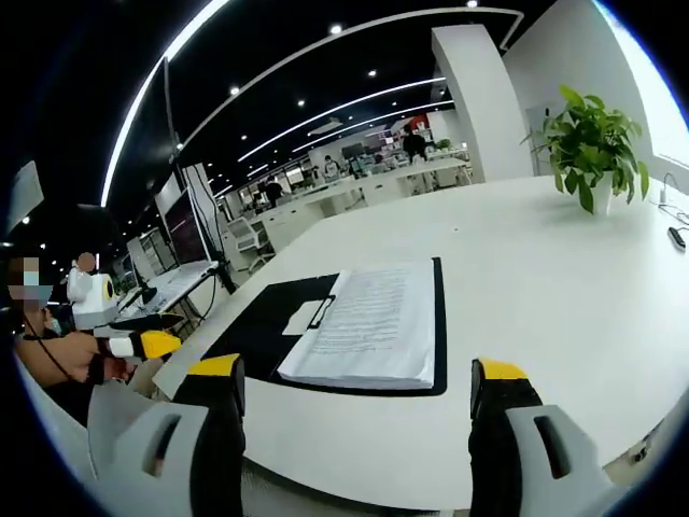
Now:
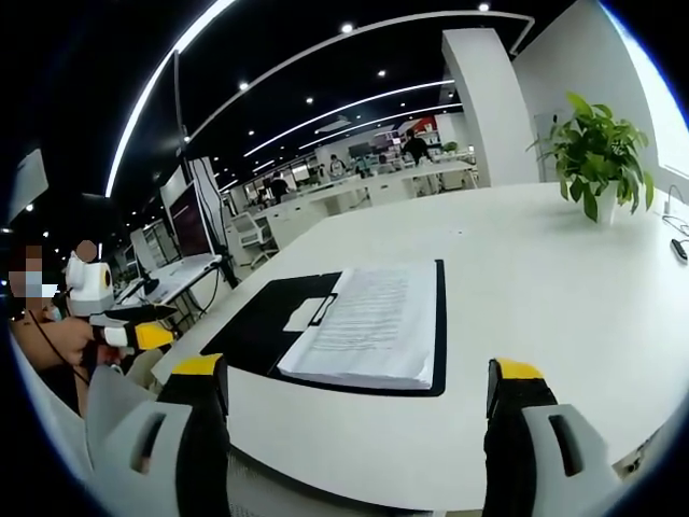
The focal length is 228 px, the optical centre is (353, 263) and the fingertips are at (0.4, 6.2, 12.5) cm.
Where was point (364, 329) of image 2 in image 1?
[363, 330]
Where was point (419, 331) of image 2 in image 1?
[418, 330]
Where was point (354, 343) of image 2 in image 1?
[354, 344]
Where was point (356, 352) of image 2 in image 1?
[356, 354]
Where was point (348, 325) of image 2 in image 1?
[346, 327]
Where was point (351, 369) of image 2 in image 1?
[352, 371]
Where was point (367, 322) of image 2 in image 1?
[366, 323]
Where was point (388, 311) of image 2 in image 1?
[386, 311]
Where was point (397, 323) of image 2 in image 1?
[396, 323]
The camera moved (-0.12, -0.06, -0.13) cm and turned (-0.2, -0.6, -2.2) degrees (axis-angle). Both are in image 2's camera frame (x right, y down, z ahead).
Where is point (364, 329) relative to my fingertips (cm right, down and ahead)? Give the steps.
In image 1: (363, 330)
Lens distortion: small
With the camera's turn undone = (363, 330) rotated by (0.2, 0.6, 2.2) degrees = (363, 330)
Parallax in x = 363 − 364 = -1 px, too small to triangulate
Depth by eye ≈ 33.1 cm
Right of the camera ≈ 1.6 cm
Down from the camera ≈ 9.8 cm
From the fingertips = (right, down, depth) − fingertips = (1.6, 9.8, 33.1) − (0.4, 6.2, 12.5) = (1.2, 3.6, 20.6) cm
Would closing now pinch that exact spot? no
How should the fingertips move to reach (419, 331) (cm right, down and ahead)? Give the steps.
In image 1: (418, 330)
Lens distortion: small
With the camera's turn undone = (418, 330) rotated by (0.2, 0.6, 2.2) degrees = (418, 332)
Parallax in x = 418 − 419 = -1 px, too small to triangulate
Depth by eye ≈ 28.8 cm
Right of the camera ≈ 8.8 cm
Down from the camera ≈ 9.1 cm
From the fingertips = (right, down, depth) − fingertips = (8.8, 9.1, 28.8) − (0.4, 6.2, 12.5) = (8.4, 2.9, 16.3) cm
Would closing now pinch that exact spot? no
